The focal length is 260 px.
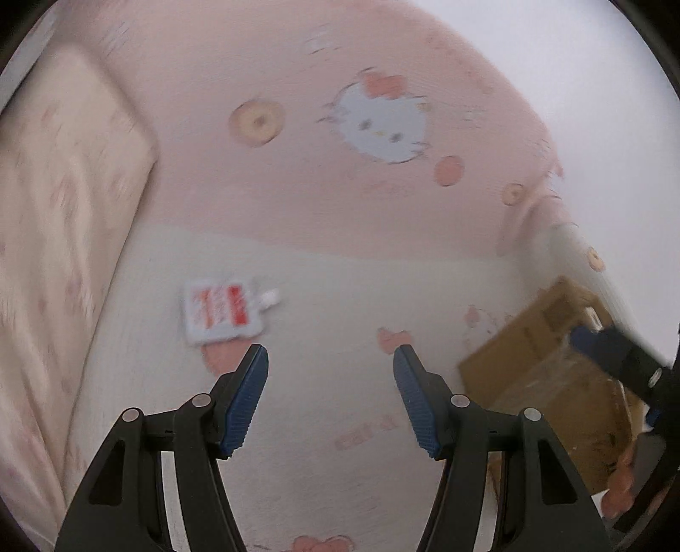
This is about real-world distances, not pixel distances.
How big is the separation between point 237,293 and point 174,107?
0.863 ft

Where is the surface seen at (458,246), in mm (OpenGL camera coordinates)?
(246, 74, -481)

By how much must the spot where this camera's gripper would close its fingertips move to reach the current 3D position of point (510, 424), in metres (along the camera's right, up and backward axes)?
(0.060, -0.014, 0.066)

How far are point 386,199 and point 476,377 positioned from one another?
11.83 inches

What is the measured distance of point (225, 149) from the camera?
287 millimetres

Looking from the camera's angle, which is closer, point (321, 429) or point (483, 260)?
point (321, 429)

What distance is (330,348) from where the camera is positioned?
0.865 feet

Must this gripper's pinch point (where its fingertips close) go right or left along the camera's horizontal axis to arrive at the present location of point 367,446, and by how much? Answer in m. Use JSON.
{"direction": "right", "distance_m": 0.029}

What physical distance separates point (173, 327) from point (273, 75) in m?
0.32

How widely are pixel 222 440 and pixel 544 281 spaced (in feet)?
2.05

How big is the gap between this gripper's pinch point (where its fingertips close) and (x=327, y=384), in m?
0.12

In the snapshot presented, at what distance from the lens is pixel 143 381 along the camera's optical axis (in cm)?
16.5

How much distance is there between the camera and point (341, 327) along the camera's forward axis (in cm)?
28.6

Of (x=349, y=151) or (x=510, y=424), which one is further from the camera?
(x=349, y=151)

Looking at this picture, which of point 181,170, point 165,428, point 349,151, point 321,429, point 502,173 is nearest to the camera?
point 165,428

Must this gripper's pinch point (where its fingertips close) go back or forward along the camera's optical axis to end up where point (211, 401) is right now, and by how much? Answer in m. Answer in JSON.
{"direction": "back", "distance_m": 0.058}

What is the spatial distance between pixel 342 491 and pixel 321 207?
347 mm

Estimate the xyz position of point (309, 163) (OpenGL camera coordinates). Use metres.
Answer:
(-0.037, 0.166, -0.338)

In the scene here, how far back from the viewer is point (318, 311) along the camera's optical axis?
288 mm

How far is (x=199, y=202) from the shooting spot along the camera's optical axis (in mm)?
295

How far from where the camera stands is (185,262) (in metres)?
0.26

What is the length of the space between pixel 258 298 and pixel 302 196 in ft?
0.55

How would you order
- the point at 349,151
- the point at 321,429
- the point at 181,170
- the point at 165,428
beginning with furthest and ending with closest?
1. the point at 349,151
2. the point at 181,170
3. the point at 321,429
4. the point at 165,428

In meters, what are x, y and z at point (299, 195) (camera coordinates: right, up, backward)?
(-0.052, 0.122, -0.348)

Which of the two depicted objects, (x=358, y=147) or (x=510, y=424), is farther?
(x=358, y=147)

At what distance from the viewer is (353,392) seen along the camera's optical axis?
0.24m

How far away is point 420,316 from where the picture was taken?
34.4 cm
